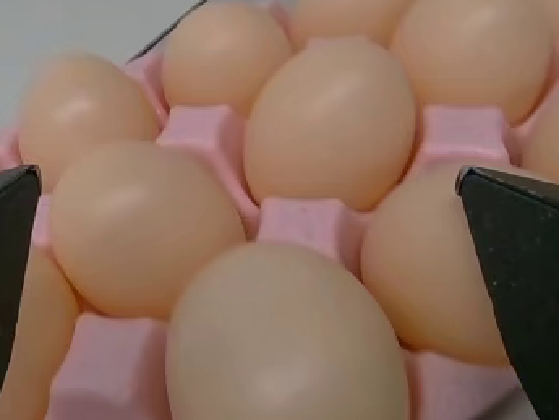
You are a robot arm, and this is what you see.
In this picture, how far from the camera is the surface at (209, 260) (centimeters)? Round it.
13 cm
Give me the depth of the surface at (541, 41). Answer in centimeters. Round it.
16 cm
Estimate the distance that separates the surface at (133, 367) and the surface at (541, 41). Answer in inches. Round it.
5 in
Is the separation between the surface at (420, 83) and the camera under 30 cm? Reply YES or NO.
YES
